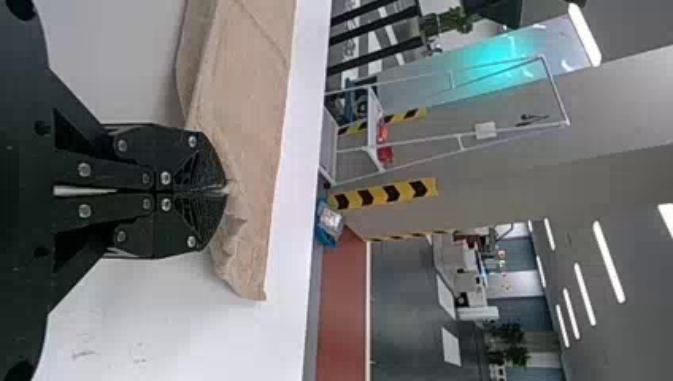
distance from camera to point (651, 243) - 3.8 meters
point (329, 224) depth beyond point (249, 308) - 1.9 meters
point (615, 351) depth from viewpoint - 5.7 meters
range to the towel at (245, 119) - 0.5 meters
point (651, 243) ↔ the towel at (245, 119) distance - 5.0 meters
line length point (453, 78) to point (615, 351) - 6.1 meters
